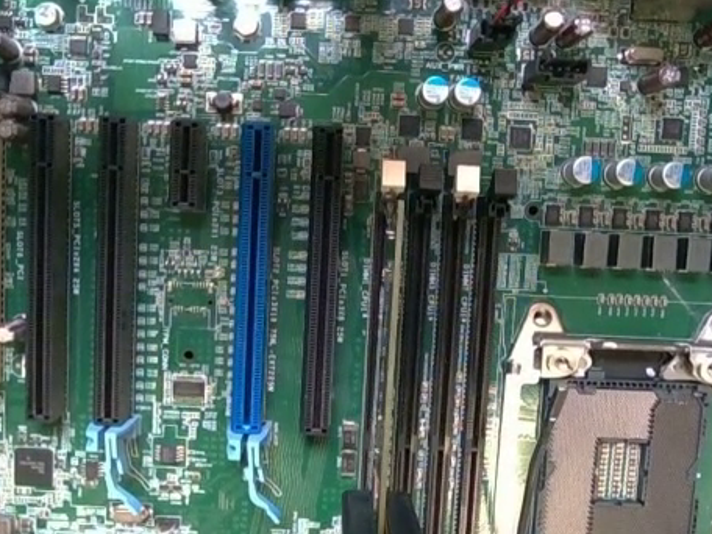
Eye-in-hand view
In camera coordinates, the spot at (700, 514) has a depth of 19.7 centimetres.
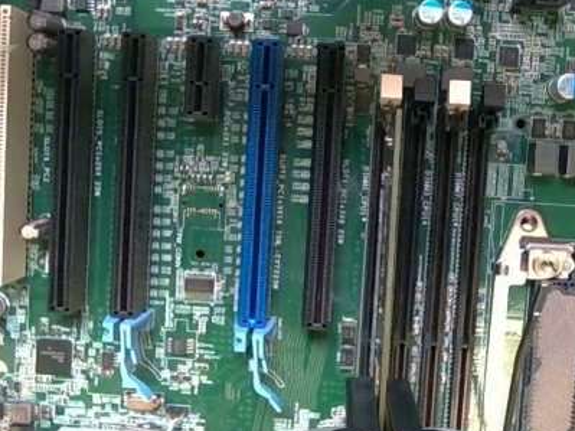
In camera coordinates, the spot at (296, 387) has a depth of 19.4 centimetres.
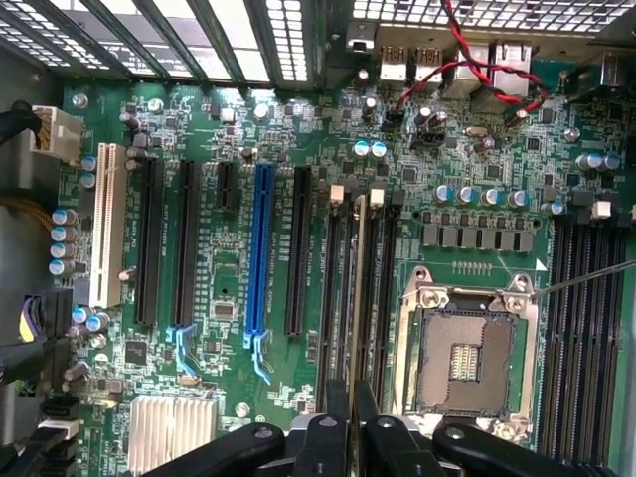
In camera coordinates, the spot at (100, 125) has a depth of 21.5 centimetres.
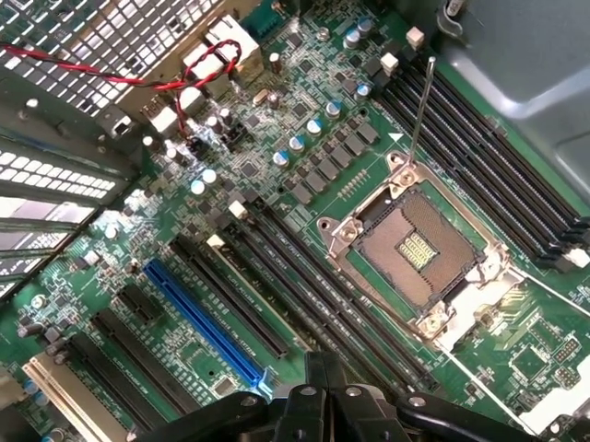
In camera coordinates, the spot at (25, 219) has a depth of 16.6 centimetres.
